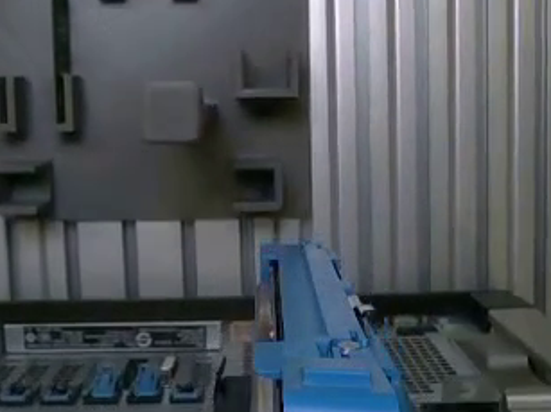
Q1. The point at (410,154) and the point at (550,160): distance, in inches?
A1. 3.7 inches.

Q2. What's the distance from my viewpoint to the point at (456,15), in inches?
A2. 18.3 inches.

Q3. What is the Euclidean distance between the point at (106,282) and the point at (370,68), in inches?
A3. 8.8 inches.

Q4. If I drew a straight line from the point at (456,15) to the point at (24,205), how long would it be, in inches?
A4. 11.8 inches.

Q5. depth from camera for the point at (24,205)
In inches, please.
A5. 16.9 inches.

Q6. depth from camera for the point at (370,68)
In inches, please.
A6. 18.2 inches.

Q7. What is the depth value of the point at (410,154), in inches?
A7. 18.5 inches.

